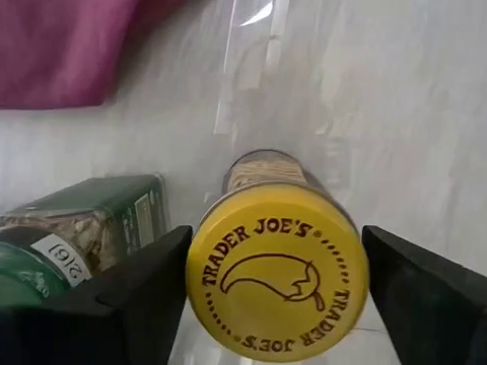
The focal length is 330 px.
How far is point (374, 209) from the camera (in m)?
0.191
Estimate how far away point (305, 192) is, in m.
0.081
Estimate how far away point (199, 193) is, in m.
0.190
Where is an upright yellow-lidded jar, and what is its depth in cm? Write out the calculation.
Position in the image: (278, 274)
Edge pixels: (201, 220), (362, 309)
Apparent span = sqrt((362 - 201)**2 + (309 - 220)**2) = 184 px
Physical span ~ 4.7 cm
Depth = focal length * physical span / apparent span = 330 * 4.7 / 184 = 8.4 cm
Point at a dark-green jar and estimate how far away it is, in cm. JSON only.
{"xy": [47, 254], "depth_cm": 9.1}
